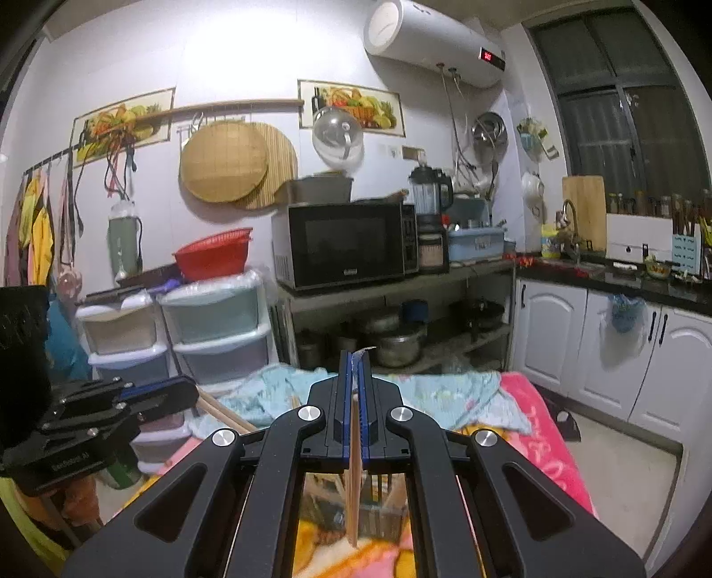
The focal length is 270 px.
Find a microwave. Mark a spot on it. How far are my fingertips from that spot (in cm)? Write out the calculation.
Where the fingertips would meet: at (355, 367), depth: about 12.9 cm
Microwave: at (322, 245), depth: about 83.6 cm
Ahead = object depth - fingertip depth = 83.6 - 12.9 = 70.7 cm
Right of the fingertips: about -9.6 cm
Down from the fingertips: about -18.1 cm
Straight-line distance = sqrt(ahead^2 + right^2 + down^2) = sqrt(70.7^2 + (-9.6)^2 + (-18.1)^2) = 73.6 cm
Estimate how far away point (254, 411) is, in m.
0.57
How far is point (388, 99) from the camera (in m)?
1.23
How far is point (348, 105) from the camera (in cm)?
114.6
